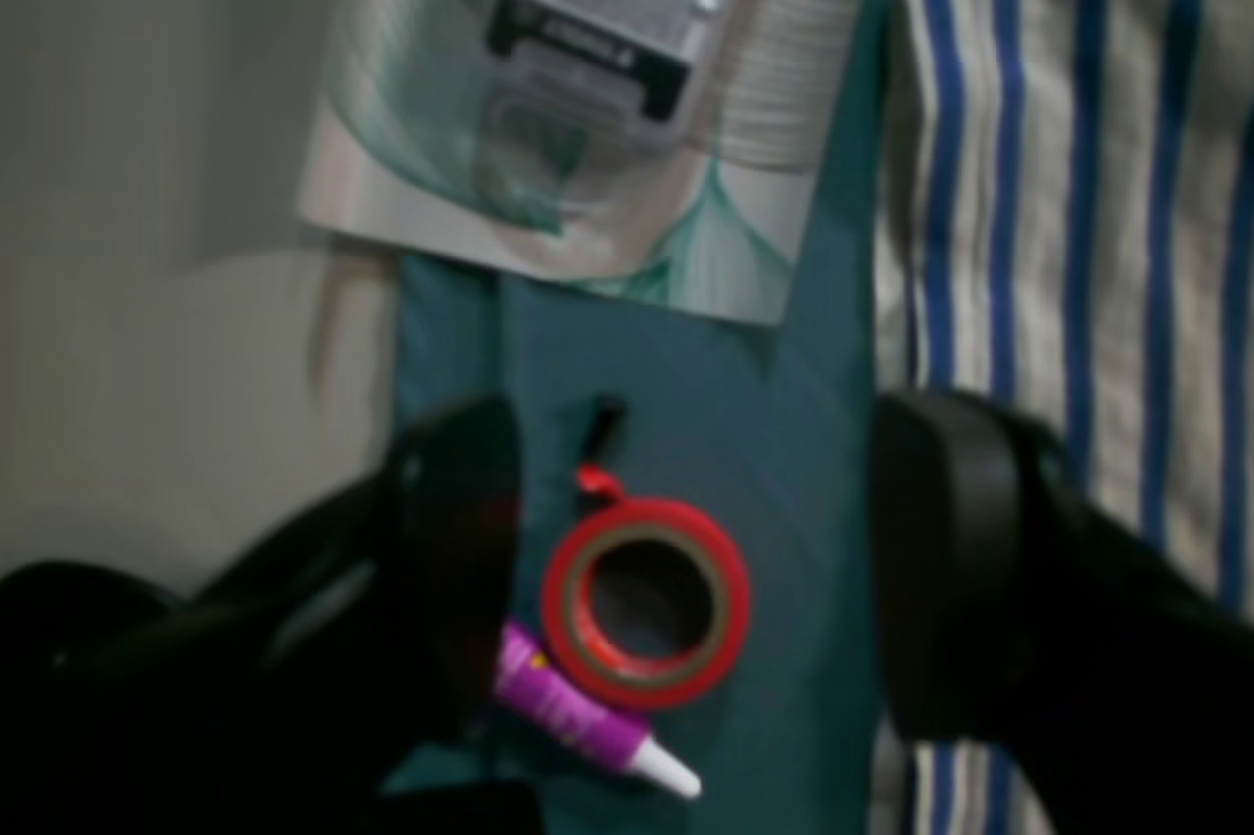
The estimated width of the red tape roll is 4.8 cm.
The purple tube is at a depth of 19.3 cm.
